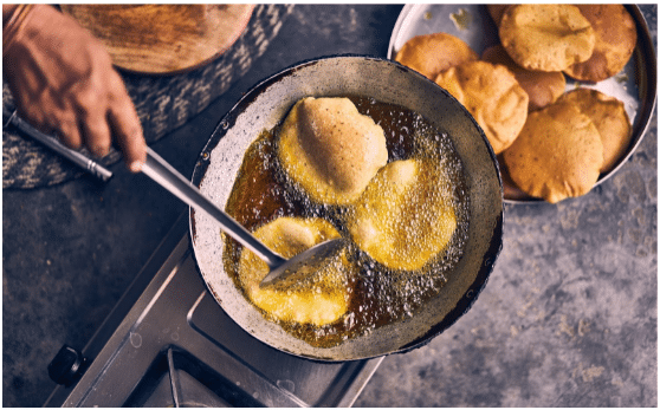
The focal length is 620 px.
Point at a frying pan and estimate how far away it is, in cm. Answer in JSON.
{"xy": [382, 91], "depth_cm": 60.9}
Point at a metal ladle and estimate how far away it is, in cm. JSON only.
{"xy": [237, 230], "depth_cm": 55.3}
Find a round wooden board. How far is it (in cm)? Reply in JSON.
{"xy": [162, 32], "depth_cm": 66.9}
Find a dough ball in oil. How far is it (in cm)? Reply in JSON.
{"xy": [308, 293], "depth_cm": 60.8}
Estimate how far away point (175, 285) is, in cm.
60.3
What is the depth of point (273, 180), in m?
0.624
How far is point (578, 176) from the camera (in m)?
0.679
